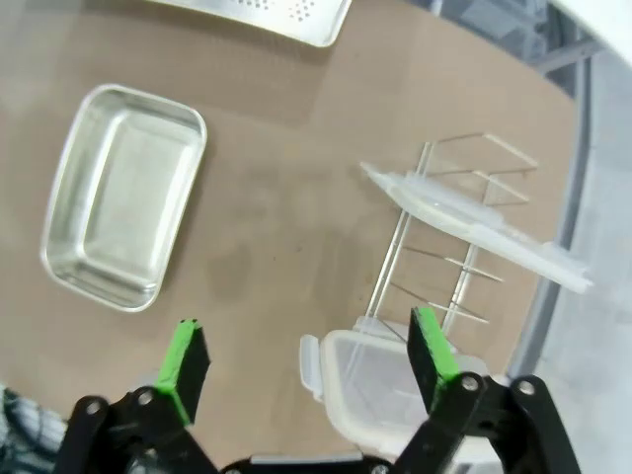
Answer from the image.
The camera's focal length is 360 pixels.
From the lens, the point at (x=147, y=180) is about 0.327 metres away.
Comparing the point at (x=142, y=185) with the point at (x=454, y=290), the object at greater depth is the point at (x=454, y=290).
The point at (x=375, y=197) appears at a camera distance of 0.365 metres.
